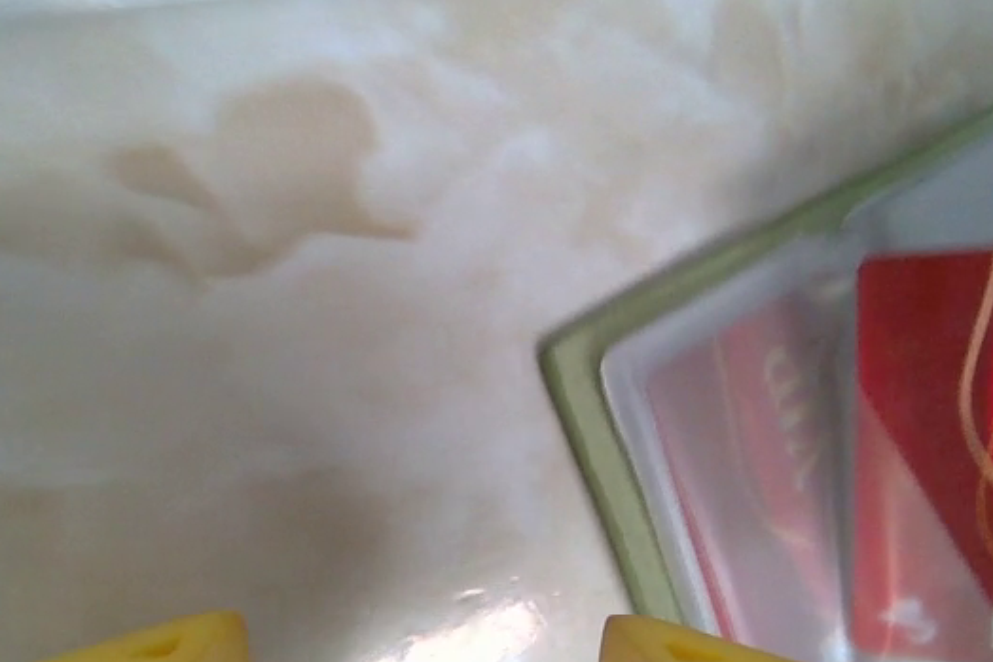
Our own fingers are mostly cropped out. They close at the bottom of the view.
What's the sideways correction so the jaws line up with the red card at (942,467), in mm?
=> right 100
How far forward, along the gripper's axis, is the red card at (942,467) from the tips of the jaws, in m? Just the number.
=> 0.052
